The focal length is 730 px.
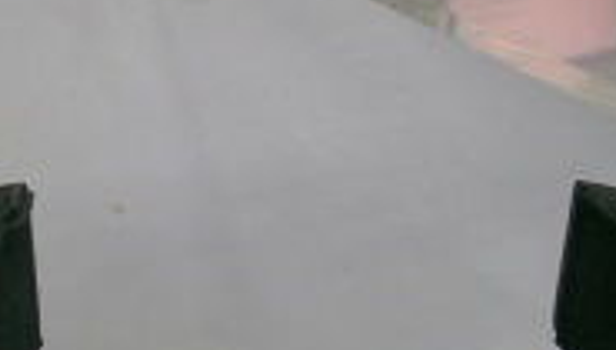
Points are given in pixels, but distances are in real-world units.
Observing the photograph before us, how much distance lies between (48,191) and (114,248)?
26 millimetres

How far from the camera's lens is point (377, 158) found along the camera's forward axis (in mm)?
190

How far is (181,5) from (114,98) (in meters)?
0.048

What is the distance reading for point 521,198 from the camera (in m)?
0.183

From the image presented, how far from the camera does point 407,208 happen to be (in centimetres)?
17.9

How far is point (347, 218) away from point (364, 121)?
0.035m

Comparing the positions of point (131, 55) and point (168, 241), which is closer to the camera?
point (168, 241)

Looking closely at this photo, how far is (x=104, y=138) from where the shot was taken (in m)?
0.190

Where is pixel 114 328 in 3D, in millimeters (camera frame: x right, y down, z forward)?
(-41, 33, 151)

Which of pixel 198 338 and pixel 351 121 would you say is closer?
pixel 198 338

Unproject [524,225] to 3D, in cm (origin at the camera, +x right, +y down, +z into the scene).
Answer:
(5.0, 1.2, 17.8)

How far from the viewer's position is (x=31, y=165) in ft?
0.596

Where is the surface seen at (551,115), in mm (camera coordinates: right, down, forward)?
(65, -16, 205)

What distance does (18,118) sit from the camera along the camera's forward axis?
0.194m

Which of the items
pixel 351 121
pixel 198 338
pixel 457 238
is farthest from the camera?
pixel 351 121

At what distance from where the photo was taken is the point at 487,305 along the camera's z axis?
0.528 ft

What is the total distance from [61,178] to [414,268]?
9.0 centimetres

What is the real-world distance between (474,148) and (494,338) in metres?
0.057

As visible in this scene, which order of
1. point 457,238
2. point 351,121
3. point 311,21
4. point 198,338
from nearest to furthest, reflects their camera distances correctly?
point 198,338 → point 457,238 → point 351,121 → point 311,21

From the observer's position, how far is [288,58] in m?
0.217

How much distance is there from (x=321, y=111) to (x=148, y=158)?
0.049 meters

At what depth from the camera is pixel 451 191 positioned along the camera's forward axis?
184 mm
